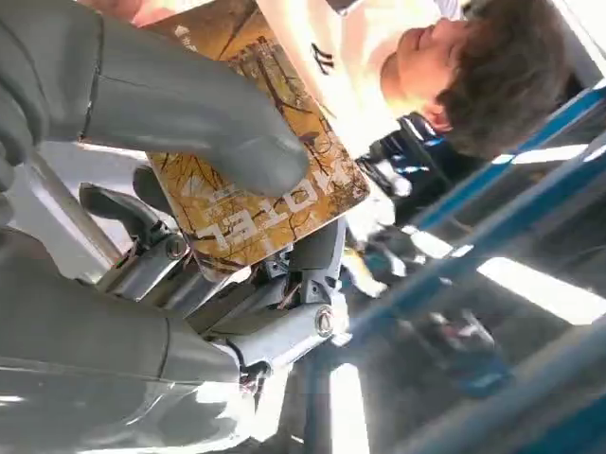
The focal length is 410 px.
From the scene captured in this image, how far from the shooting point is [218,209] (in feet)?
0.38

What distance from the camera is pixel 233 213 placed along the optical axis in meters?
0.12

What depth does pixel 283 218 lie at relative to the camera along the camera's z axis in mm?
117

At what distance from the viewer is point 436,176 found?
4.67 meters

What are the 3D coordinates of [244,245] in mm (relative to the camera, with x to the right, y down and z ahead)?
(-16, 5, 115)

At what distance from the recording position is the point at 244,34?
121 mm

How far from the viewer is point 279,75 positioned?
0.12 m

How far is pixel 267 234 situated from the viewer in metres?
0.12

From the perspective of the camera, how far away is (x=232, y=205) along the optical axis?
0.382 feet

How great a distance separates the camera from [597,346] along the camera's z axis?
1.91 metres
